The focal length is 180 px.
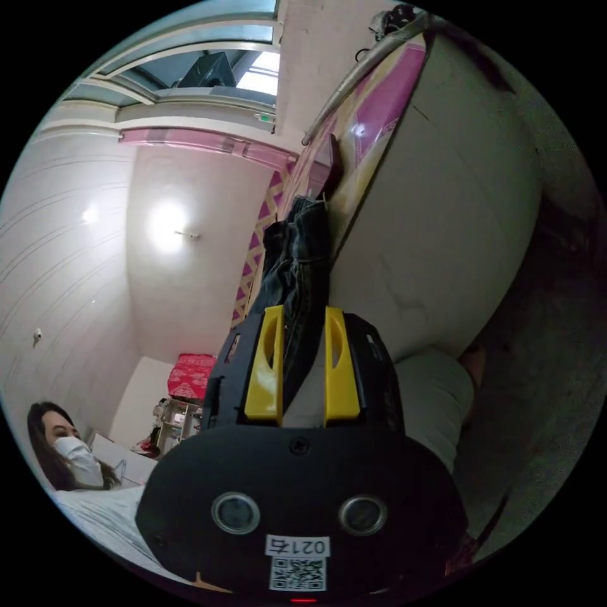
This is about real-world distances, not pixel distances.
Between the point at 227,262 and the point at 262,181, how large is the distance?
4.663 feet

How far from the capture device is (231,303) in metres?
3.247

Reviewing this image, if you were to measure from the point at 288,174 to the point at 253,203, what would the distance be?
73.9cm

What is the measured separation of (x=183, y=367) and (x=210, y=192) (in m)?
3.610

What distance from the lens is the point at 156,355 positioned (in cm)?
356.5

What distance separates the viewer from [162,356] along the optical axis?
142.49 inches

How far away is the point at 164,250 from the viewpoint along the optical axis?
2.402 m

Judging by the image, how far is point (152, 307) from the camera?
2.901m

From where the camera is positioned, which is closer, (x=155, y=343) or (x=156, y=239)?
(x=156, y=239)

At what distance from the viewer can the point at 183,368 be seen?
339.5 centimetres

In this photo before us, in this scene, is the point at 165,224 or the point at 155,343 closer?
the point at 165,224

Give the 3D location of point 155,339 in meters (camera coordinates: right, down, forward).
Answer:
(-3.590, 0.732, 3.314)

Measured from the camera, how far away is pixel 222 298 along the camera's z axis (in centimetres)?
316.2

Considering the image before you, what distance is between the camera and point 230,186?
2.113m

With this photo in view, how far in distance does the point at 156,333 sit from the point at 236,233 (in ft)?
9.854

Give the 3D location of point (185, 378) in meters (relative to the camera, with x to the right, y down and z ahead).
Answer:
(-2.657, 1.527, 3.240)

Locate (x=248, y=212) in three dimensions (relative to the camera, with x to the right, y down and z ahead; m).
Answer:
(-0.877, -1.466, 2.394)

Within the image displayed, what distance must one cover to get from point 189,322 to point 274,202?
114.42 inches

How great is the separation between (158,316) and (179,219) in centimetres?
212.0

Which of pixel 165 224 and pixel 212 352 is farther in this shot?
pixel 212 352

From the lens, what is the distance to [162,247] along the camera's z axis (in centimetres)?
236.7
